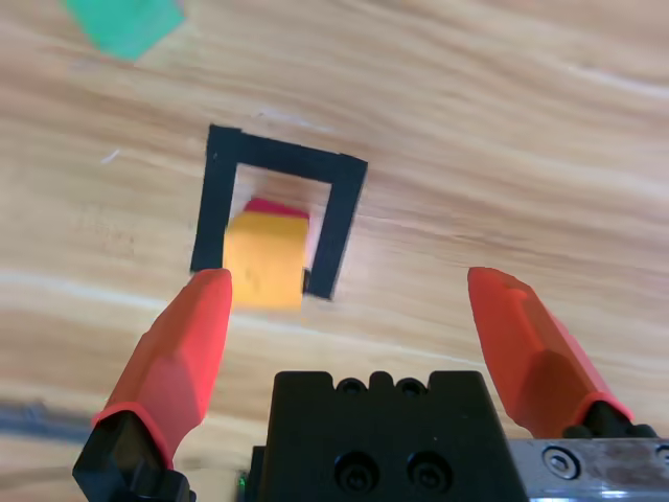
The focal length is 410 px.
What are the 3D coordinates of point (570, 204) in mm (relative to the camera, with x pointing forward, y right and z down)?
(283, 164, -38)

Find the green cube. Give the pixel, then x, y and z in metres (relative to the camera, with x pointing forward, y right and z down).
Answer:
[127, 23], at (0.197, -0.101, -0.115)

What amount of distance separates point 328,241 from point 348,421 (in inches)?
8.49

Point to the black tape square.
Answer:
[344, 220]

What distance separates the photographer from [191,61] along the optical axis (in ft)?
0.79

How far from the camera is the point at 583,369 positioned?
0.309 feet

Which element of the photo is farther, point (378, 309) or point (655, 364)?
point (655, 364)

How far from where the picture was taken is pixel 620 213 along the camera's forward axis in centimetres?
28.7

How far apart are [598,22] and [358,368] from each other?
0.28 m

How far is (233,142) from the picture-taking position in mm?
258

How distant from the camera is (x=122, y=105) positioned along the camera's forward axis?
0.25 metres

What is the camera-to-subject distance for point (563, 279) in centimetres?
30.3

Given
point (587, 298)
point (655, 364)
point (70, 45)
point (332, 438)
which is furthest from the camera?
point (655, 364)

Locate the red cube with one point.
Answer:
[274, 207]

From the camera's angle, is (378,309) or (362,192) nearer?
(362,192)

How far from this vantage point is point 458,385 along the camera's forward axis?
79mm

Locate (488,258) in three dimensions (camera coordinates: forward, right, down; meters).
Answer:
(0.294, 0.111, -0.001)

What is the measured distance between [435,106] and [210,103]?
0.457ft

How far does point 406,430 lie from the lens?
7.1cm

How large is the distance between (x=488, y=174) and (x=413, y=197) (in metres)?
0.05

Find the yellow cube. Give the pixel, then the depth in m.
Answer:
[267, 272], 0.205 m
